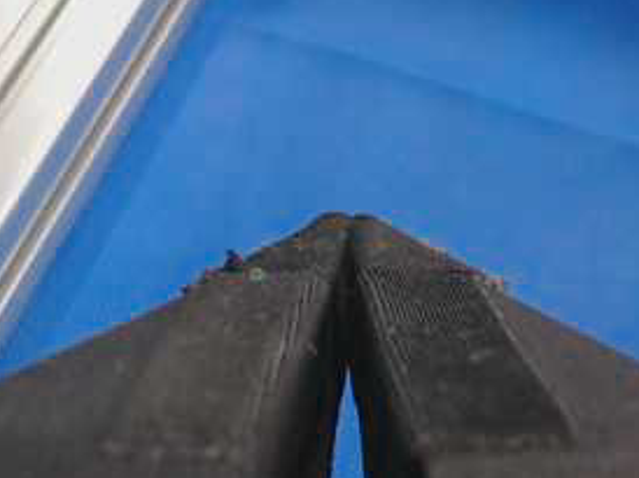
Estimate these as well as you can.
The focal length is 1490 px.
Input: How far is the spot at pixel 577,61 from me, looking through this camera, in metres? Tell me briefly.
Output: 0.321 metres, roughly.
Input: Figure out whether the spot at pixel 199,404 or the spot at pixel 413,129 is nearer the camera. Tell me briefly.
Output: The spot at pixel 199,404 sits closer.
Input: what depth is the spot at pixel 385,40 at
Use metres. Tell me briefly.
Output: Its depth is about 0.322 metres.
Input: Need depth of the spot at pixel 304,52 from the camera. Use metres. Tell me briefly.
Output: It's 0.318 metres away.
Input: Pick the nearer of the spot at pixel 320,145 and the spot at pixel 572,448. Tell me briefly.
Output: the spot at pixel 572,448
